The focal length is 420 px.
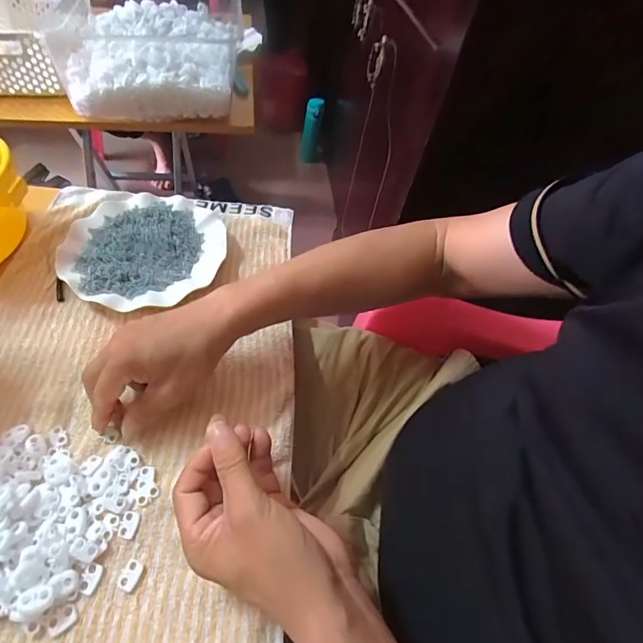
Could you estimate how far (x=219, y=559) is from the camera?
26.4cm

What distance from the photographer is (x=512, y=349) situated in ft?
1.714

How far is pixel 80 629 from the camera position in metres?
0.276

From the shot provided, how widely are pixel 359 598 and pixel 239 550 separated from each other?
0.076 metres

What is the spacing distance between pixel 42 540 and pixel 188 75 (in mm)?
661

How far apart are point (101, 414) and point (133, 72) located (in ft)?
1.795

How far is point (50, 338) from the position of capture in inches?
15.23

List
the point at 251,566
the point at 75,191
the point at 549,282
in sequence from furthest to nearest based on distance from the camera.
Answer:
1. the point at 75,191
2. the point at 549,282
3. the point at 251,566

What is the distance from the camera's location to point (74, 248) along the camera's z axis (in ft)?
1.447

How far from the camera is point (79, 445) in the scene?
341 mm

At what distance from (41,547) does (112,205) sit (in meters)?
0.375

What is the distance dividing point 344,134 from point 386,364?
1.220 meters

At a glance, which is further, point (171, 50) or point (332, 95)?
point (332, 95)

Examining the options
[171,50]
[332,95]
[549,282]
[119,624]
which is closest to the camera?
[119,624]

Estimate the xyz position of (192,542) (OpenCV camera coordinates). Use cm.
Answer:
(-8.5, 14.0, 27.3)

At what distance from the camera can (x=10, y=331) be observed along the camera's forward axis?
0.384m

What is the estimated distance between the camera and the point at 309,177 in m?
1.502

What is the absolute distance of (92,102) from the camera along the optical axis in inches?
23.66

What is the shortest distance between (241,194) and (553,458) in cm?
131.7

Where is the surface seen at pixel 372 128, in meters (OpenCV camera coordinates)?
(0.100, -0.406, 0.863)

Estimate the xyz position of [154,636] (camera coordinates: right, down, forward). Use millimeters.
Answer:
(-113, 208, 285)

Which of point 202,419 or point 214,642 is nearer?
point 214,642

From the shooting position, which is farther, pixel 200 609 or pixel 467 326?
pixel 467 326
